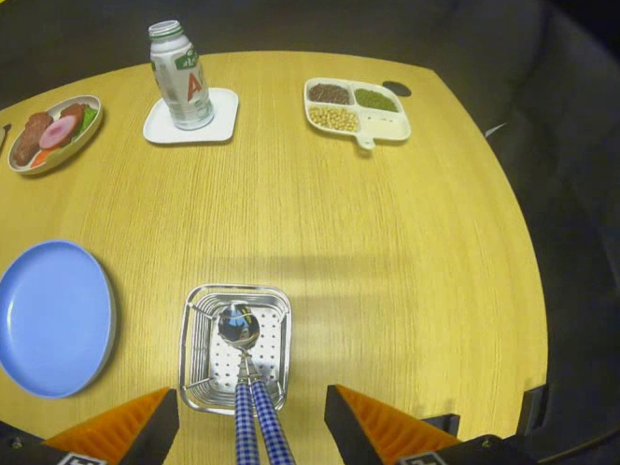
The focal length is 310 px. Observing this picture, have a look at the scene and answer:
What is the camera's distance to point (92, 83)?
503 millimetres

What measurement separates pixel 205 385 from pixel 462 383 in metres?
0.27

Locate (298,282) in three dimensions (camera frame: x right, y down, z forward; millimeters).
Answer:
(-11, 58, 308)

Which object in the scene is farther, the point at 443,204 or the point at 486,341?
the point at 443,204

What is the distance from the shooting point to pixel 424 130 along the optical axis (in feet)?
1.53

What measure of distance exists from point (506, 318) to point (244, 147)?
425 millimetres

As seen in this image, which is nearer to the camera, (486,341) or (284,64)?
(486,341)

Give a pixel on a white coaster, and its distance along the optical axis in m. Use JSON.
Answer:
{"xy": [222, 115], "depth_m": 0.426}

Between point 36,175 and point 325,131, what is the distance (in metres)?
0.49

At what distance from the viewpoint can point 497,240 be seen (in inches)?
14.54

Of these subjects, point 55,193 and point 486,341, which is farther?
point 55,193

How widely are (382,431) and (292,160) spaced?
36.6 centimetres

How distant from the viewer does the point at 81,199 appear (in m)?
0.34

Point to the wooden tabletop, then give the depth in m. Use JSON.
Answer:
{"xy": [360, 236], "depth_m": 0.344}

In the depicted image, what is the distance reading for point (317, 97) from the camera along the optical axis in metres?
0.45

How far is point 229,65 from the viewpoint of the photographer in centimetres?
52.3

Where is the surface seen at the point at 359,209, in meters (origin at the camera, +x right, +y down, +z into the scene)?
(0.060, -0.032, 0.363)

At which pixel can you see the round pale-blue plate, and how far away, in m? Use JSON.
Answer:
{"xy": [53, 317], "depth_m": 0.248}

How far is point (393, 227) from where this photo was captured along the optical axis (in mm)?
356

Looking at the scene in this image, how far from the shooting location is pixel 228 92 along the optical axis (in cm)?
45.3

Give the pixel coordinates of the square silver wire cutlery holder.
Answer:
(230, 356)
